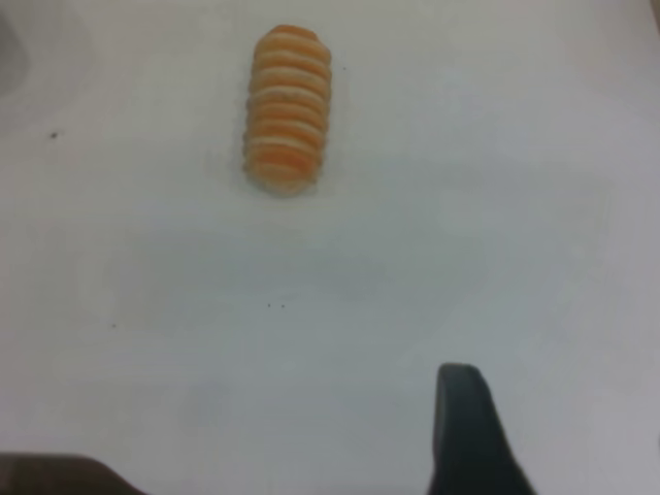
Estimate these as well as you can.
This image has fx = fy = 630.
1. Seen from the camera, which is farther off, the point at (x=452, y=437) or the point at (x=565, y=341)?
The point at (x=565, y=341)
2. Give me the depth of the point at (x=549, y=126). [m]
0.516 m
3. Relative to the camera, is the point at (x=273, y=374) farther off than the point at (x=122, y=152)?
No
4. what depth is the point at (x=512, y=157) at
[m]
0.503 m
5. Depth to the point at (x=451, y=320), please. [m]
0.444 m
